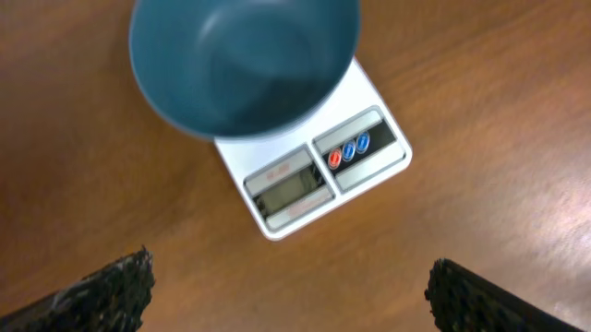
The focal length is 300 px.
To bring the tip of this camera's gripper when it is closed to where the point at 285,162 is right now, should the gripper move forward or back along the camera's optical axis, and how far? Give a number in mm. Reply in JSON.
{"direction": "forward", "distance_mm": 180}

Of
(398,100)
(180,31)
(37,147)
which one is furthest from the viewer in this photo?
(37,147)

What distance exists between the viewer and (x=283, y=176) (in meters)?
0.28

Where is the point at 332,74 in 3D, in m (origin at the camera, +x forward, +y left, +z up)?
(0.235, -0.029, 0.072)

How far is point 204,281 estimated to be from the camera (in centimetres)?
29.0

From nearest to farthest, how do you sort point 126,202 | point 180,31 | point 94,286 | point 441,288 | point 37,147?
point 94,286, point 441,288, point 180,31, point 126,202, point 37,147

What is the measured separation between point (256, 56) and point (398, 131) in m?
0.15

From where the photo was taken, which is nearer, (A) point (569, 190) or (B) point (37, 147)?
(A) point (569, 190)

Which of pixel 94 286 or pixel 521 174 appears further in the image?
pixel 521 174

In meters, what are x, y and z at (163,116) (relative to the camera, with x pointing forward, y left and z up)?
(0.207, 0.092, 0.035)

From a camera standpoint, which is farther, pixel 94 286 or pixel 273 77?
pixel 273 77

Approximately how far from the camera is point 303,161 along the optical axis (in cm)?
27.4

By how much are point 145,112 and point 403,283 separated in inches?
12.28

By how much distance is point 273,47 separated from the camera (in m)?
0.28

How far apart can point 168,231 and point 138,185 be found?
5.9 centimetres

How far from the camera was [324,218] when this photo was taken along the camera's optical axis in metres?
0.28

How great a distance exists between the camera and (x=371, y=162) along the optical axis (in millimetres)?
270

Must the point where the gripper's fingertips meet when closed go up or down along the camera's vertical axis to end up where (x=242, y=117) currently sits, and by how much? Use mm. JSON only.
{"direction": "up", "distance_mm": 77}

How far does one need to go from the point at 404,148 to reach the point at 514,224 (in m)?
0.12

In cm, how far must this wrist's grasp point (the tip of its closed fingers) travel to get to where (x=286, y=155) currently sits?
18.6

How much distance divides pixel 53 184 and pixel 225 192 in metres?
0.20

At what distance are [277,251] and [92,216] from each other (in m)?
0.20

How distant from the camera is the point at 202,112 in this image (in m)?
0.26

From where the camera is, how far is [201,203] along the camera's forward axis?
0.30 metres

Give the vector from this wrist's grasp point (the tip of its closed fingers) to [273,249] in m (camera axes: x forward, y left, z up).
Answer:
(0.191, 0.020, -0.046)

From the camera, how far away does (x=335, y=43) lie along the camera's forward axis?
24.2 centimetres

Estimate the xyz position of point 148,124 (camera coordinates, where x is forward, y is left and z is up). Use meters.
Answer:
(0.322, 0.159, 0.046)
